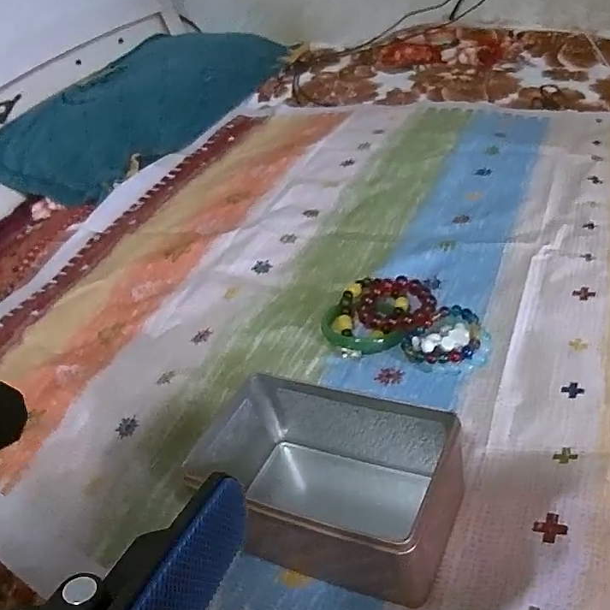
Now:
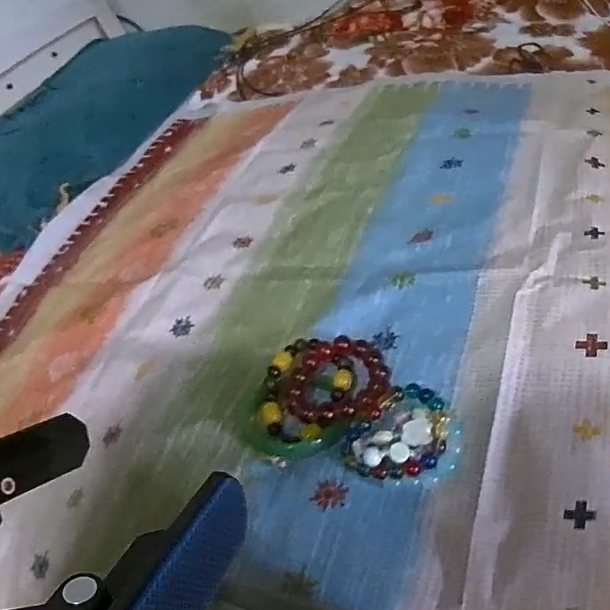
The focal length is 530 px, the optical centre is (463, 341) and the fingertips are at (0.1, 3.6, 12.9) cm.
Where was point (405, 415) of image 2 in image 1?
[450, 326]
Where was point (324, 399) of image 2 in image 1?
[388, 314]
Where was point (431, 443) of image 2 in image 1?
[468, 343]
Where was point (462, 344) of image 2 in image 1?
[491, 288]
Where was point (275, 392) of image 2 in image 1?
[348, 308]
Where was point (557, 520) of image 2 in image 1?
[556, 394]
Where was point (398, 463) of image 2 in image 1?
[445, 351]
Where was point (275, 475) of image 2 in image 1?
[347, 363]
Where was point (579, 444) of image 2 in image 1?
[573, 352]
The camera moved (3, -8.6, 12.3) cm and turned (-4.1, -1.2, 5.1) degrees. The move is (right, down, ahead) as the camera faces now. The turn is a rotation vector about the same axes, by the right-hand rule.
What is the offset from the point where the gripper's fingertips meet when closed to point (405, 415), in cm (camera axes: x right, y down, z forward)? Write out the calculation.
Match in image 1: (450, 326)
Lens distortion: small
With the camera's turn undone = (450, 326) rotated by (4.1, 1.2, -5.1) degrees = (458, 289)
Shift in y = 289 - 415 = -126 px
Pixels from centre = 289 - 341 = -52 px
Depth = (focal length * move down - pixels from centre * move ahead) / shift = (530 * (-8.6) - (-52) * 12.3) / (-126) = (-4558 - (-639.6)) / (-126) = -3918.4 / (-126) = 31.1 cm
Right of the camera = (x - centre x) * depth / focal length = (405 - 463) * 31.1 / 530 = -3.4 cm
Down from the camera = (y - centre y) * depth / focal length = (415 - 341) * 31.1 / 530 = 4.3 cm
Offset = (right, down, depth) - fingertips = (-3.4, 4.3, 31.1) - (0.1, 3.6, 12.9) = (-3.5, 0.7, 18.2) cm
Between the fingers? no
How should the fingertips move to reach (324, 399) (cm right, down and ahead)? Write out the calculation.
Match in image 1: (388, 314)
Lens distortion: small
With the camera's turn undone = (388, 314) rotated by (4.1, 1.2, -5.1) degrees = (395, 282)
Shift in y = 282 - 399 = -117 px
Pixels from centre = 282 - 341 = -59 px
Depth = (focal length * move down - pixels from centre * move ahead) / shift = (530 * (-8.6) - (-59) * 12.3) / (-117) = (-4558 - (-725.7)) / (-117) = -3832.3 / (-117) = 32.8 cm
Right of the camera: about -8.8 cm
Down from the camera: about 3.6 cm
Offset = (right, down, depth) - fingertips = (-8.8, 3.6, 32.8) - (0.1, 3.6, 12.9) = (-8.9, 0.0, 19.9) cm
Between the fingers? no
